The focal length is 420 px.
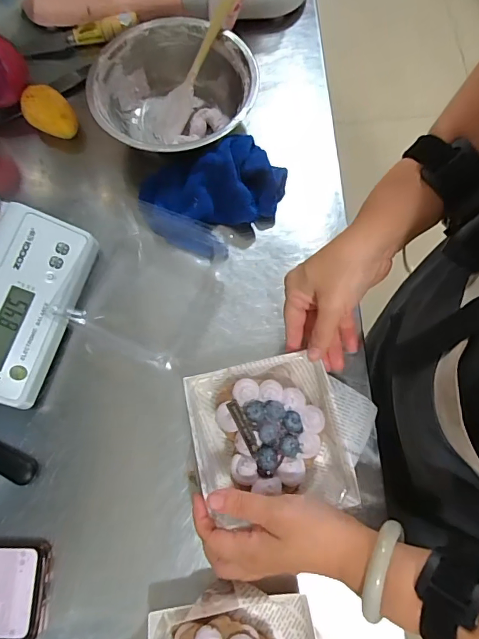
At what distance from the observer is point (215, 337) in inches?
16.95

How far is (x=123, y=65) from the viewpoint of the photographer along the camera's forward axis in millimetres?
504

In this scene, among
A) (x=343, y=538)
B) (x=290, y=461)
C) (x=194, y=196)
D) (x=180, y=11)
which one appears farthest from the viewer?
(x=180, y=11)

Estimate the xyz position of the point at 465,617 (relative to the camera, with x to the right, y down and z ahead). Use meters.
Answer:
(0.129, 0.171, 0.243)

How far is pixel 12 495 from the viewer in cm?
39.5

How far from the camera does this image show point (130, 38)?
0.492 meters

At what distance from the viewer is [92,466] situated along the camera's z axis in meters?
0.407

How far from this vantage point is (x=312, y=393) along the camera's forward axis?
1.325ft

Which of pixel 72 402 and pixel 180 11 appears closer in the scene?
pixel 72 402

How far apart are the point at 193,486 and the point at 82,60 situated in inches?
22.49

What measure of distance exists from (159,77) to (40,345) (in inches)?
14.53

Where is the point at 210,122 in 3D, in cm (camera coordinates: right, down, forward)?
(-3.5, -23.7, 51.0)

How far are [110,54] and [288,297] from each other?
362 mm

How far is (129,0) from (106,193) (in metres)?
0.280

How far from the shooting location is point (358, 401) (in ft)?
1.197

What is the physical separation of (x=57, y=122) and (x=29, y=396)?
321 millimetres

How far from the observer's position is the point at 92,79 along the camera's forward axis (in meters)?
0.468

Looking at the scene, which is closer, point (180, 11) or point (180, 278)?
point (180, 278)

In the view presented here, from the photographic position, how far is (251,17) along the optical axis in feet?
1.857

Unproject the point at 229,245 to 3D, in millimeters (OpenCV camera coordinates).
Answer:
(-11, -81, 463)

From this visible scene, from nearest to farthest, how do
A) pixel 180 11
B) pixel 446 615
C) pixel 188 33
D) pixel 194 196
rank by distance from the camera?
pixel 446 615 → pixel 194 196 → pixel 188 33 → pixel 180 11

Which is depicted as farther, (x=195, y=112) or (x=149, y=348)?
(x=195, y=112)

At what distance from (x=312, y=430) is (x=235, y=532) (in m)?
0.102
